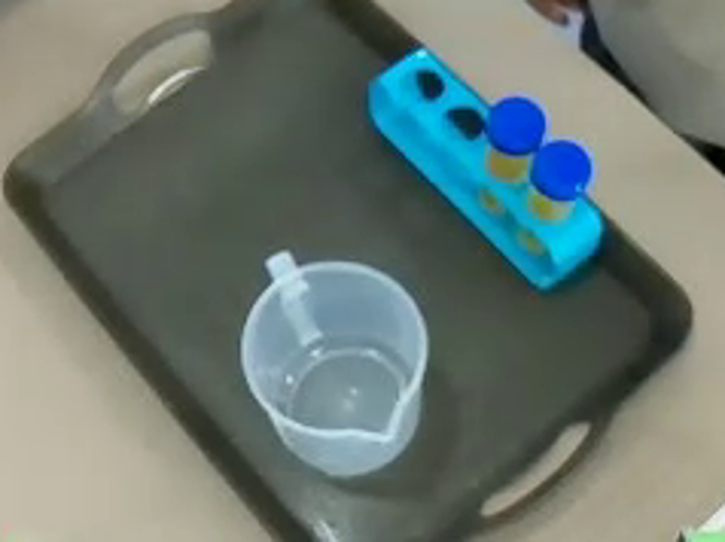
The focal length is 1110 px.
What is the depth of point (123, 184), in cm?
74.4
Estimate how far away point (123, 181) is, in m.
0.74
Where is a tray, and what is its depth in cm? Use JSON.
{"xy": [223, 147], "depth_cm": 75.1}
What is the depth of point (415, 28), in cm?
78.9
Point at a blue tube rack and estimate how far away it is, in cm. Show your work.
Pixel: (434, 132)
Edges: (385, 71), (582, 263)
Span in pixels = sqrt((582 - 385)**2 + (263 - 71)**2) = 275 px
Real span ~ 17.4 cm
Distance = focal length * real span / span in pixels = 1110 * 17.4 / 275 = 70.2 cm
